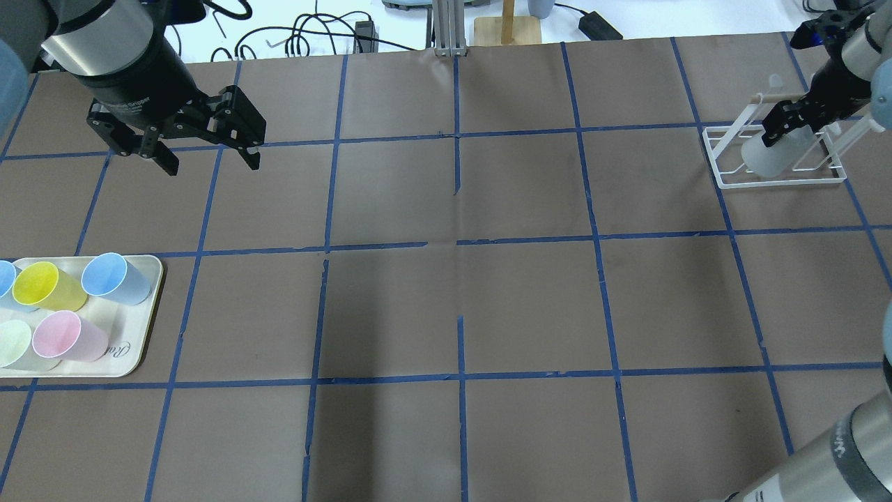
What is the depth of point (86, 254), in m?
0.900
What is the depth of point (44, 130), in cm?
104.7
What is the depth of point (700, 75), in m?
1.002
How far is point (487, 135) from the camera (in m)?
0.981
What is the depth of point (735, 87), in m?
0.992
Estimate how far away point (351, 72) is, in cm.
106.9
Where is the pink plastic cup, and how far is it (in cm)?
(63, 335), 81.0 cm
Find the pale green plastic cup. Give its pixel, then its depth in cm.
(16, 346), 80.1 cm
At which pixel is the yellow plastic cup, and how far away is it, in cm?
(40, 283), 84.3 cm
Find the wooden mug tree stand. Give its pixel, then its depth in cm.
(507, 28), 114.2 cm
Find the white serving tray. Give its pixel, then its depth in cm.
(127, 329), 84.3 cm
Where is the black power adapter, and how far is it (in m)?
(593, 25), 1.164 m
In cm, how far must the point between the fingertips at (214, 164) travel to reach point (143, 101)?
14.5
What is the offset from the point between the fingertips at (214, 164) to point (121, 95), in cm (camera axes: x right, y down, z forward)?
0.0, -2.7, -15.4
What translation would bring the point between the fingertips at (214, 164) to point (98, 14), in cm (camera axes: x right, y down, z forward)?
1.9, -6.5, -20.6
